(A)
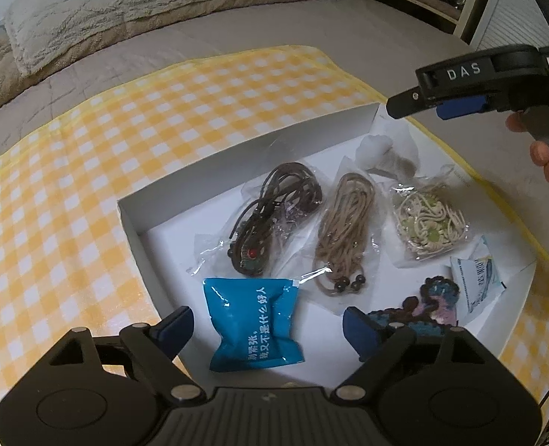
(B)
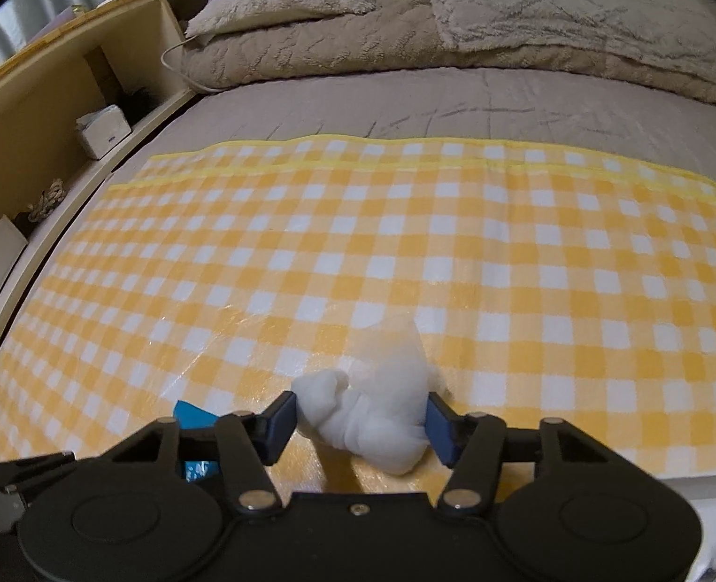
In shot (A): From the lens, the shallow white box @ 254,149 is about 9.5 inches away.
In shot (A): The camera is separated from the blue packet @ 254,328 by 6.5 inches.
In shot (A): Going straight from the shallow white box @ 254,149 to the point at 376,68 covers 16.1 inches.
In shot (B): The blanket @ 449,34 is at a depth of 16.5 inches.
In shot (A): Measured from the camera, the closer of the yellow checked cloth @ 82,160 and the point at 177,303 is the point at 177,303.
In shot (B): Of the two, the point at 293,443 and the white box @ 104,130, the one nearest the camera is the point at 293,443.
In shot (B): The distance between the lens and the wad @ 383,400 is 5.1 inches.
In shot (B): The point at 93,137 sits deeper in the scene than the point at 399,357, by 12.9 inches.
